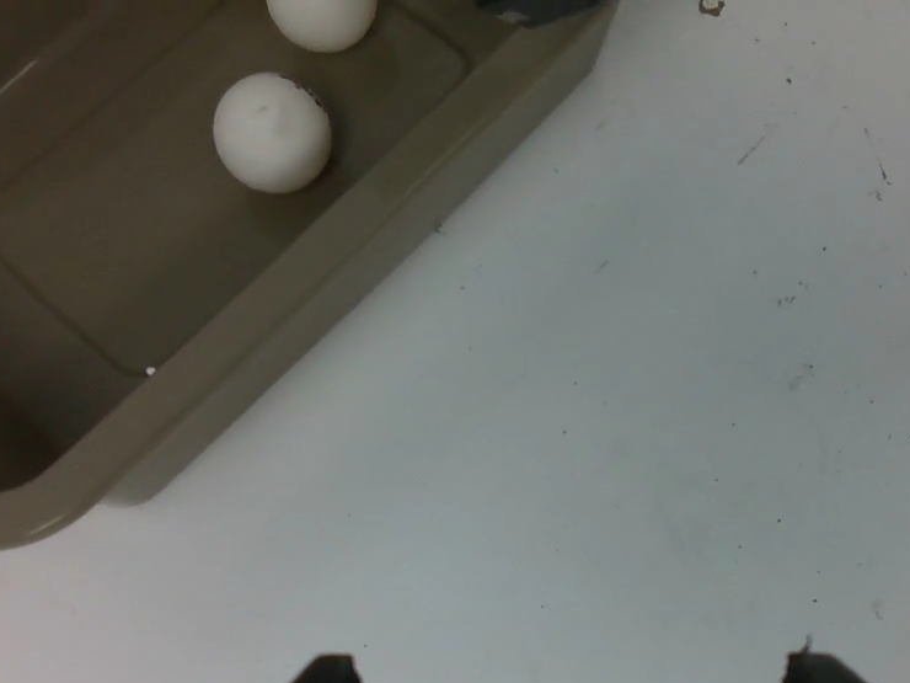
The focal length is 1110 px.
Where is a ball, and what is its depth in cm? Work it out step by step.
Location: (271, 118)
Opposite edges: (242, 183), (300, 86)
Size in pixels = sqrt((300 - 242)^2 + (183 - 86)^2) = 113 px
True size: about 3.9 cm
Depth = focal length * true size / size in pixels = 1110 * 3.9 / 113 = 38.3 cm
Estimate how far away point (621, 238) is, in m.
0.41
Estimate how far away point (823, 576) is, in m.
0.36
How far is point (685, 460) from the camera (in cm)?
37.9
